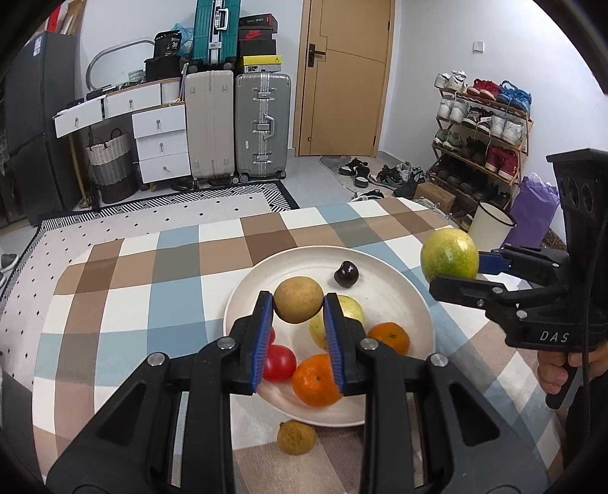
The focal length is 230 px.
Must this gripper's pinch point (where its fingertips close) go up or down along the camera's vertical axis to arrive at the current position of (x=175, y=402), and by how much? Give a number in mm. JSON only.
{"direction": "down", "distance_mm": 20}

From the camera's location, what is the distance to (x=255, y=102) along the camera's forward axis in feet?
4.825

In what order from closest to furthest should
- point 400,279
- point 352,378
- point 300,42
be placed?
point 352,378 < point 400,279 < point 300,42

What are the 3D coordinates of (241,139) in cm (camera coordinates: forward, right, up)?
(163.3, -42.4, 75.4)

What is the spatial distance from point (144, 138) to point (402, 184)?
2.218 metres

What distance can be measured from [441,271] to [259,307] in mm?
121

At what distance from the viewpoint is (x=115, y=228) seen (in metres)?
1.249

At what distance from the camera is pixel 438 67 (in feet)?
5.026

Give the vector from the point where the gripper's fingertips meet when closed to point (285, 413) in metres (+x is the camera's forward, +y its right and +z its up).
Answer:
(0.030, -0.010, -0.115)

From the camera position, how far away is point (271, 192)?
1.738m

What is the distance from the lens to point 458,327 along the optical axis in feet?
0.892

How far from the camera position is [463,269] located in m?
0.126

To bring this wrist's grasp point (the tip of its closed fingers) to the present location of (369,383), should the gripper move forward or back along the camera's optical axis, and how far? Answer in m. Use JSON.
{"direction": "back", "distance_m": 0.071}

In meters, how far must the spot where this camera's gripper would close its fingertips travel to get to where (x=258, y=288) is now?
0.179

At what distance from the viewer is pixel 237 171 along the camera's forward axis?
1.843 metres

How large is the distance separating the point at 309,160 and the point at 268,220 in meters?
2.169

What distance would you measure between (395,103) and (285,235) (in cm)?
275.2

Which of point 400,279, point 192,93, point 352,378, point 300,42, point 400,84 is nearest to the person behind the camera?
point 352,378

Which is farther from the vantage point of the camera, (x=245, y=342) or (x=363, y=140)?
(x=363, y=140)

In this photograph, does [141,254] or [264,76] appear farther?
[264,76]

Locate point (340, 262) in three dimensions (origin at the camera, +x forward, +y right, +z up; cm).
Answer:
(34.3, 6.4, -3.5)

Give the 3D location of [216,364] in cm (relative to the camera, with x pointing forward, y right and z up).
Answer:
(6.4, -2.6, -4.0)

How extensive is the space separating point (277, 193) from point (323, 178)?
0.555 m

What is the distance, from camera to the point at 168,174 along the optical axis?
62.95 inches

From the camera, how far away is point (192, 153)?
1550 mm

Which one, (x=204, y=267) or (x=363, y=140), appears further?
(x=363, y=140)

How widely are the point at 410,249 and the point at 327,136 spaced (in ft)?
7.721
